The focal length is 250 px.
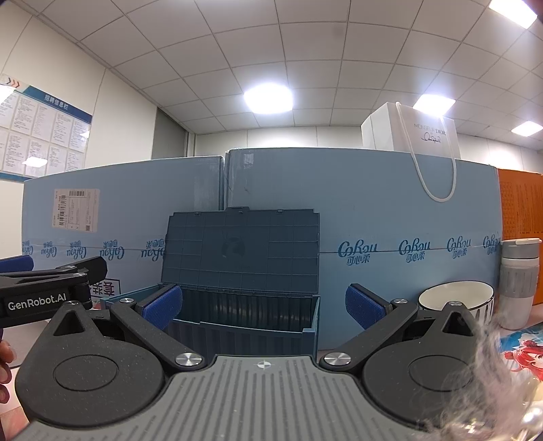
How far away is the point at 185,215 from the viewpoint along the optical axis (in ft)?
1.098

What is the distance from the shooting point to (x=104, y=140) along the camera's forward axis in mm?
2192

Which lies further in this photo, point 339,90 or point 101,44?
point 339,90

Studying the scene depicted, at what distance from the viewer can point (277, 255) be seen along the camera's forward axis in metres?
0.290

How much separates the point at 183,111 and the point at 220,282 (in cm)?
370.9

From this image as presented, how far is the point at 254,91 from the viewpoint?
113.75 inches

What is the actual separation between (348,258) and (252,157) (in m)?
0.179

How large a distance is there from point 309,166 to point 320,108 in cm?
351.1

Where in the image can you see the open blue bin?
(244, 326)

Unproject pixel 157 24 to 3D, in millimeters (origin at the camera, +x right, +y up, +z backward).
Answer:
(-908, 1737, -1522)

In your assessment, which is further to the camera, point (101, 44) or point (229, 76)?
point (229, 76)

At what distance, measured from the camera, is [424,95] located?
2.523 metres

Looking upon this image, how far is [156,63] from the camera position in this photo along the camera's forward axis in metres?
2.129

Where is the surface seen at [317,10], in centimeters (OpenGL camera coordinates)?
(44.1, 173.8, -145.9)

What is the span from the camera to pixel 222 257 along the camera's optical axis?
1.002 feet

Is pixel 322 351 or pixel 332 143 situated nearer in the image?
pixel 322 351

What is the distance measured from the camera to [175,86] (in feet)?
8.728

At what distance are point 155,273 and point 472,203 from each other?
19.94 inches
